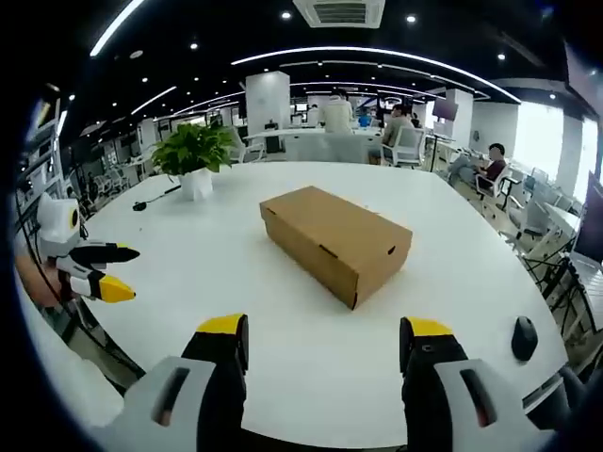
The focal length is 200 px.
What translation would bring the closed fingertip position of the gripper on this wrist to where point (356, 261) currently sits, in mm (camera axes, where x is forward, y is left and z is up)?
(148, -46, 11)

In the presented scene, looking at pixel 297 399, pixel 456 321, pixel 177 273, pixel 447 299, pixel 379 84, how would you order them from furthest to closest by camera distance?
1. pixel 379 84
2. pixel 177 273
3. pixel 447 299
4. pixel 456 321
5. pixel 297 399

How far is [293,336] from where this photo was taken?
285 mm

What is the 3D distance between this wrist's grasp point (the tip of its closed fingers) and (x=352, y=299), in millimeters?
183

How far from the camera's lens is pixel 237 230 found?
63.9cm

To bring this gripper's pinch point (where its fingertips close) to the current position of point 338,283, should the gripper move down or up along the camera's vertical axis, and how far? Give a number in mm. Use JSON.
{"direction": "down", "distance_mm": 32}

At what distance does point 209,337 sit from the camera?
0.076m

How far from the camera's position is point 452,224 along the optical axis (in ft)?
1.499

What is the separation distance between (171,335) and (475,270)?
0.648 m

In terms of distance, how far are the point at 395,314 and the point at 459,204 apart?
0.492 meters

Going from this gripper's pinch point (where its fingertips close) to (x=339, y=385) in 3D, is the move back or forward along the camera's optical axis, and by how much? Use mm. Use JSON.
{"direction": "forward", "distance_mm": 75}

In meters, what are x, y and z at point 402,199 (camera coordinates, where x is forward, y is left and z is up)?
(0.638, -0.299, 0.107)

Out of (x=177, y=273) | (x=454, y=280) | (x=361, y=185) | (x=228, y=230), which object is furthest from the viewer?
(x=361, y=185)

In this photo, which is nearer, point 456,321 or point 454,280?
point 456,321

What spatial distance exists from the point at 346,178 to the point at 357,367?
32.88 inches

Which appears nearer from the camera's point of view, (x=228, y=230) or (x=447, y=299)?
(x=447, y=299)

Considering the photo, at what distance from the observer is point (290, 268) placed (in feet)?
1.425

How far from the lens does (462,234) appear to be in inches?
16.18

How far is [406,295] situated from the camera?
1.023 feet

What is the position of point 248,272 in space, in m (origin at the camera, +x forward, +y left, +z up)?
(0.444, 0.160, -0.100)

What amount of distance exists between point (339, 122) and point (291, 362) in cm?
267.8

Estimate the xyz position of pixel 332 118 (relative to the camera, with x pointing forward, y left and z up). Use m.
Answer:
(2.348, -0.213, 1.492)

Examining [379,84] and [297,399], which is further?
[379,84]

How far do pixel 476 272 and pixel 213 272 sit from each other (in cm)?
61.6

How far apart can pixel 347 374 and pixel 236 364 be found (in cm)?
22.1

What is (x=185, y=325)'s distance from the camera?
31.7 cm

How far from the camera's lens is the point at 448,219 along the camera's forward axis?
48.0cm
